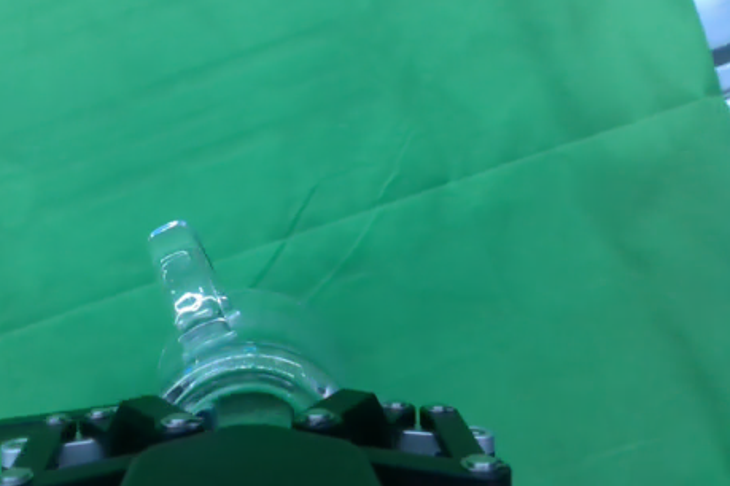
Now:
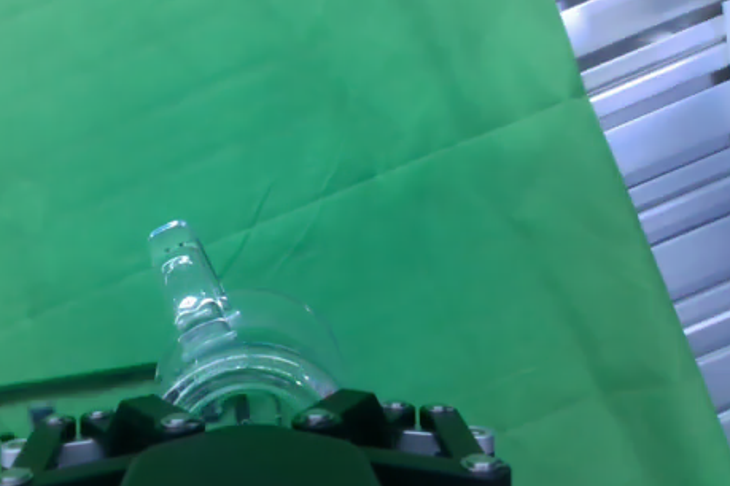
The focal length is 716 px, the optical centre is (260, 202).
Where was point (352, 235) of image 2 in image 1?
[415, 256]
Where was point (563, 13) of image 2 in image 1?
out of view
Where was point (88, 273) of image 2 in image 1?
[76, 284]
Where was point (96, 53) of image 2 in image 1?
[109, 11]
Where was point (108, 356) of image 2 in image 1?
[93, 393]
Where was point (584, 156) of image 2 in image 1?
[719, 173]
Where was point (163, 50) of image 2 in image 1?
[191, 12]
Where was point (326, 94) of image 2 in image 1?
[391, 77]
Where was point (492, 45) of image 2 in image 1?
[604, 27]
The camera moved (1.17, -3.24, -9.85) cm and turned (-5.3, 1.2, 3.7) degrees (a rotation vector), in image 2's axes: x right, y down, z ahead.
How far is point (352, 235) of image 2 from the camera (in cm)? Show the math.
Same point in image 1: (415, 256)
Lens distortion: small
Without the rotation = (415, 256) rotated by (5.3, -1.2, -3.7) degrees = (400, 180)
Disparity in y = 180 - 235 = -55 px
Pixels from centre = 180 - 202 = -22 px
Depth = (focal length × move down - pixels from centre × move ahead) / disparity = (716 × (-3.24) - (-22) × (-9.85)) / (-55) = (-2319.84 - 216.7) / (-55) = -2536.54 / (-55) = 46.1 cm
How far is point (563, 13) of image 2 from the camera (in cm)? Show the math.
Same point in image 1: out of view, so can't triangulate
Depth ≈ 45.4 cm
